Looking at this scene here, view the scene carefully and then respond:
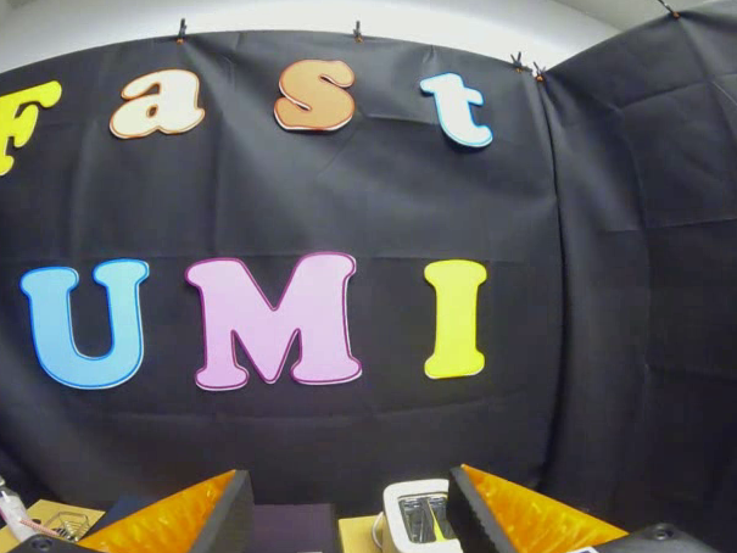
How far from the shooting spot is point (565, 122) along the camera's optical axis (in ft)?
3.44

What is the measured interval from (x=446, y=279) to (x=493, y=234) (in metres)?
0.20

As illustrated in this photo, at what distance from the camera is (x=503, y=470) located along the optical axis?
905 millimetres

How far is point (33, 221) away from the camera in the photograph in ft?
2.18

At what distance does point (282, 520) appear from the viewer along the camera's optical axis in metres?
0.40

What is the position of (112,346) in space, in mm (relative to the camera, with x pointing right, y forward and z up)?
(-536, 702, -158)

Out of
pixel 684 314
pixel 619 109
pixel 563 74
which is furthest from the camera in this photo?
pixel 563 74

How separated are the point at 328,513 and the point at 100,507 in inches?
25.99

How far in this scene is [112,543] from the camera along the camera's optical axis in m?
0.07

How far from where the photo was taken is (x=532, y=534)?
0.263 feet

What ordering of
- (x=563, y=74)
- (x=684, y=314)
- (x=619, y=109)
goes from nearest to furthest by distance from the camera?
(x=684, y=314)
(x=619, y=109)
(x=563, y=74)

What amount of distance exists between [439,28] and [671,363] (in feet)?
4.34

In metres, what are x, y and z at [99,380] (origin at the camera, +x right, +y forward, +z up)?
(-0.572, 0.681, -0.242)

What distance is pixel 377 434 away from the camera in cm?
82.4

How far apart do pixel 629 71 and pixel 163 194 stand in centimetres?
128.5

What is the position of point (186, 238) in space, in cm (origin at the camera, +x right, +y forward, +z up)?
(-38.1, 78.0, 10.0)

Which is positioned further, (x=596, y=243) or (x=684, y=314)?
(x=596, y=243)

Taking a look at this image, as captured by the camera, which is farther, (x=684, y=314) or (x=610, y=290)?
(x=610, y=290)

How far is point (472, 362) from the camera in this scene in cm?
91.4

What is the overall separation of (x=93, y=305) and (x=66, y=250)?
15.8 cm

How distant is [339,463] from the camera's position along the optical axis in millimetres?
793

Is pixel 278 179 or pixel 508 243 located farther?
pixel 508 243

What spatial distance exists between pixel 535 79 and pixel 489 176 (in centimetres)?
52.0
